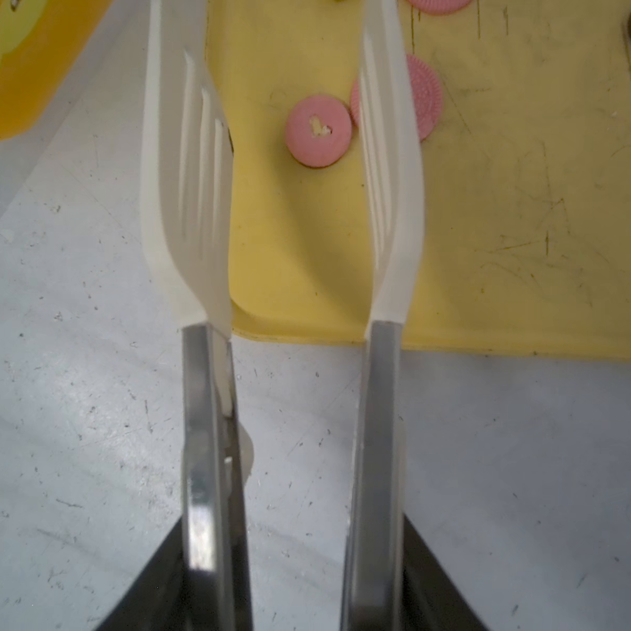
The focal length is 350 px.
Are the gripper fingertips closer than 40 centimeters to the yellow tray @ (599, 251)? Return a boolean. True
Horizontally speaking, is the pink cookie @ (318, 123) right of the tool tip? Return a boolean. True
fingertips to the pink cookie @ (318, 123), forward component along the gripper's axis only? Around 12.3 centimeters.
How far above or below the gripper's pointing line does the pink cookie @ (318, 123) sit in the in-hand camera? Up by 8.9 centimeters.
